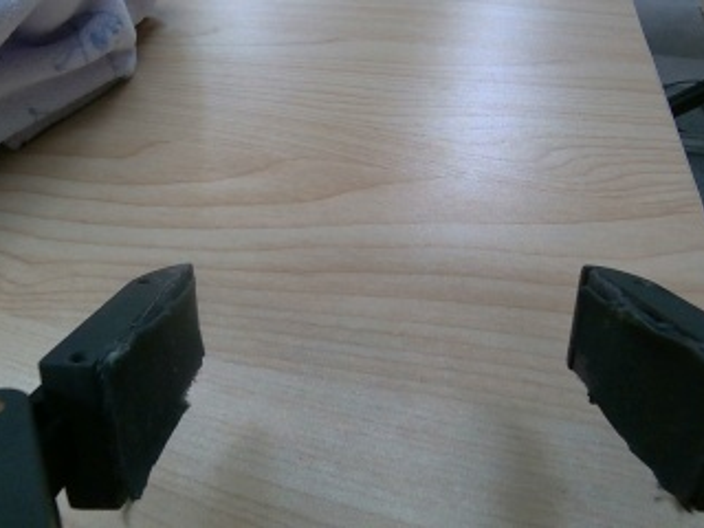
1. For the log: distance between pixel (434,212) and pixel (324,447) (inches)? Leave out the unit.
4
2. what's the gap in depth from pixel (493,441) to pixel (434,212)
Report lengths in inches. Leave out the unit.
2
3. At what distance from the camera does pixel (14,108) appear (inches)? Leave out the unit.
7
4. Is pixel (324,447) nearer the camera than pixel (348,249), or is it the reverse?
pixel (324,447)
